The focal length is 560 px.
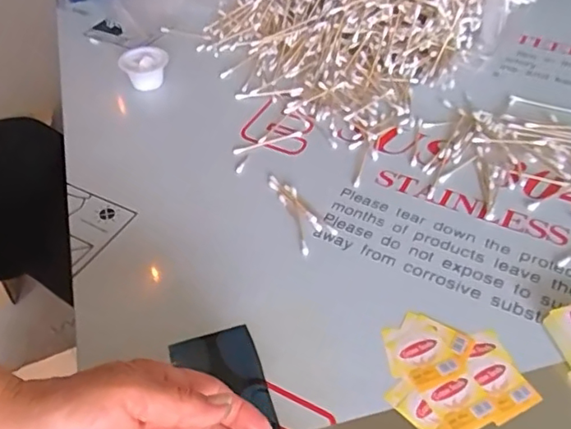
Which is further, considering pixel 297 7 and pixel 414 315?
pixel 297 7

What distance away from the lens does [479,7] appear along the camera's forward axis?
60.7 centimetres

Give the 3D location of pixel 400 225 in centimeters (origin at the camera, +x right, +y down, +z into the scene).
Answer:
(9.9, 1.0, 48.7)

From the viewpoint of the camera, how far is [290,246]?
1.543 ft

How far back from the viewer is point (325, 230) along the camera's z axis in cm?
47.9

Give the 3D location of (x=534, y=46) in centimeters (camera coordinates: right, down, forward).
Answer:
(29.5, -19.9, 69.2)

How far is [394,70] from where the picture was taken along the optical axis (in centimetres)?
63.6

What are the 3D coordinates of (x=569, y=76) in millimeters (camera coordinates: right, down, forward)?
(314, -153, 645)

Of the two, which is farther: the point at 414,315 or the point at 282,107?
the point at 282,107

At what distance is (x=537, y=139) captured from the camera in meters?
0.556

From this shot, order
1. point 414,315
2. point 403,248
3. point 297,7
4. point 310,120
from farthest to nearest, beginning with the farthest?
point 297,7, point 310,120, point 403,248, point 414,315

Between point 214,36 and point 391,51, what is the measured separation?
0.723 feet

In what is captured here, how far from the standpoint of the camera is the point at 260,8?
71.0 cm

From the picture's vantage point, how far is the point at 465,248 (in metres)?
0.467

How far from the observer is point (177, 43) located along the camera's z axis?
0.702 m

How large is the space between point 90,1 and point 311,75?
1.157 feet

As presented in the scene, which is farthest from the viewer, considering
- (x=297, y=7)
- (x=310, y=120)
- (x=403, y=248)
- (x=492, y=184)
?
(x=297, y=7)

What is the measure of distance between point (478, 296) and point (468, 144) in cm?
17.8

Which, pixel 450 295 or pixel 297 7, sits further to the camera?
pixel 297 7

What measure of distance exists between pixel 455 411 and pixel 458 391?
1.5 centimetres

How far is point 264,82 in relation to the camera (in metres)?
0.634

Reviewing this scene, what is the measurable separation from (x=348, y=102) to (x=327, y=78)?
4.9 cm
